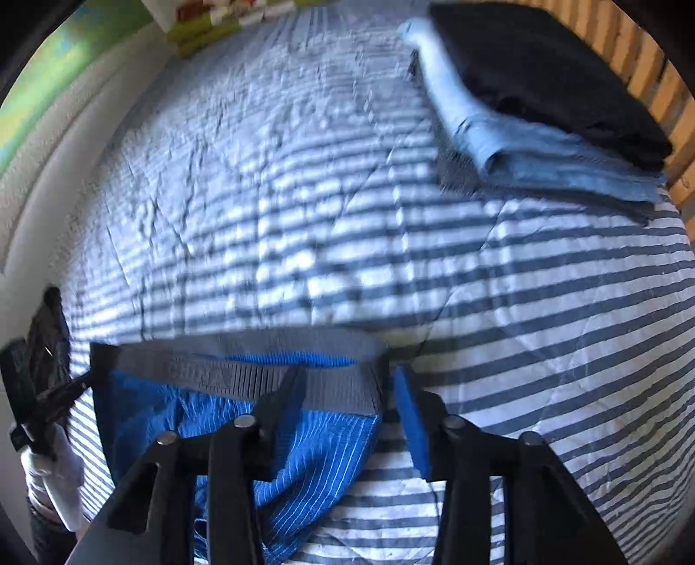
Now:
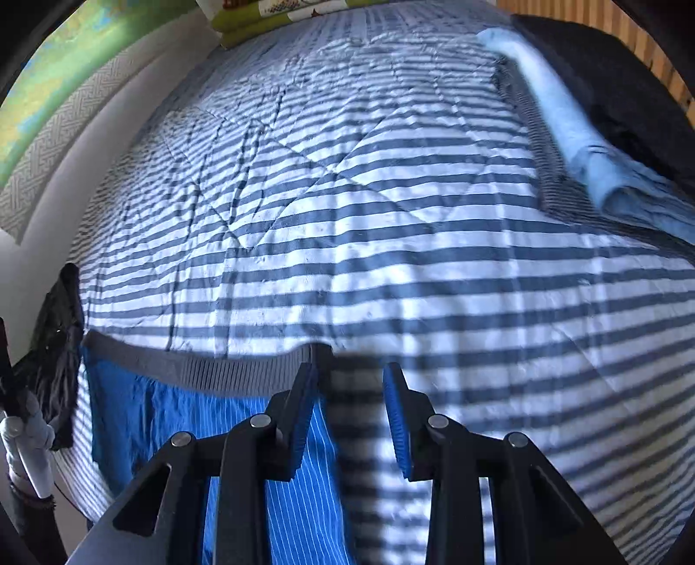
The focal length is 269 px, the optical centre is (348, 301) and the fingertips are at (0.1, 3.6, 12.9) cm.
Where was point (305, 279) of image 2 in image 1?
[236, 272]
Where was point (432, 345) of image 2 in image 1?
[334, 315]
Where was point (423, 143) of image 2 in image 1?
[331, 142]
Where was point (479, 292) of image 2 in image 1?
[372, 267]
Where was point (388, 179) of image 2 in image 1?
[299, 180]
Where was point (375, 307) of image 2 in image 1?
[287, 288]
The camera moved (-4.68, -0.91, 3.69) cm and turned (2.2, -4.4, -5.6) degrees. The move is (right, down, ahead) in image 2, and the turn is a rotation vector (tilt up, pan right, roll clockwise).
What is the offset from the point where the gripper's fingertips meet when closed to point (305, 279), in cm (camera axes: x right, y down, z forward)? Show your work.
In image 1: (236, 272)
Lens distortion: too large to triangulate
Estimated depth ≈ 18.8 cm
Right of the camera = (x - centre x) × depth / focal length = (305 - 348) × 18.8 / 269 = -3.0 cm
Down from the camera = (y - centre y) × depth / focal length = (279 - 301) × 18.8 / 269 = -1.5 cm
Offset = (right, down, depth) - fingertips = (-3.0, -1.5, 18.8) - (0.1, 3.6, 12.9) = (-3.1, -5.1, 5.9) cm
Is that point where the fingertips would close? no
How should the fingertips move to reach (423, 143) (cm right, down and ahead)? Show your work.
In image 1: (331, 142)
Lens distortion: too large to triangulate
Estimated depth ≈ 19.2 cm
Right of the camera ≈ 6.3 cm
Down from the camera ≈ -13.4 cm
Offset = (right, down, depth) - fingertips = (6.3, -13.4, 19.2) - (0.1, 3.6, 12.9) = (6.2, -17.0, 6.3) cm
Is that point where the fingertips would close? no
